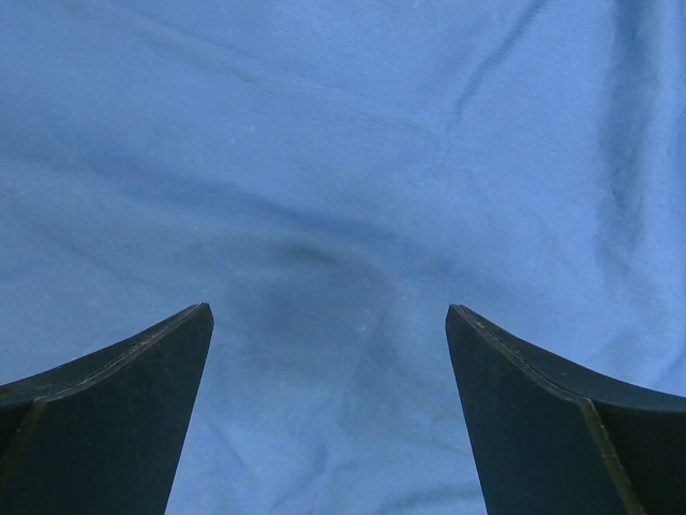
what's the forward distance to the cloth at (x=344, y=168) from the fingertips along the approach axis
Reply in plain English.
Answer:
Close to 92 mm.
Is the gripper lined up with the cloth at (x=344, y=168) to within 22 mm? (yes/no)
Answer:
Yes
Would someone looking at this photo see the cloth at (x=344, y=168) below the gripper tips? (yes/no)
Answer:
No.
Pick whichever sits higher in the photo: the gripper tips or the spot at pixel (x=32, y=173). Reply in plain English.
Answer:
In the photo, the spot at pixel (x=32, y=173) appears higher than the gripper tips.
